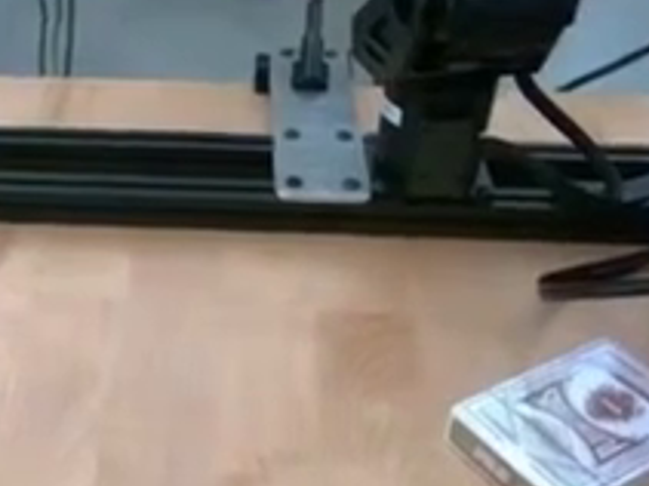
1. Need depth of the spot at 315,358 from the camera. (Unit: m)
about 0.466 meters
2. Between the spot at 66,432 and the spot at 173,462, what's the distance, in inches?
about 1.9 inches
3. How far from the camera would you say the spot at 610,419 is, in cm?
about 42.5 centimeters
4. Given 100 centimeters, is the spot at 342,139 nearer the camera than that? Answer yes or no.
yes
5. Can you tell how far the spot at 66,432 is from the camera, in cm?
about 40.8 centimeters
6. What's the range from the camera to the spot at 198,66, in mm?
about 2775 millimeters
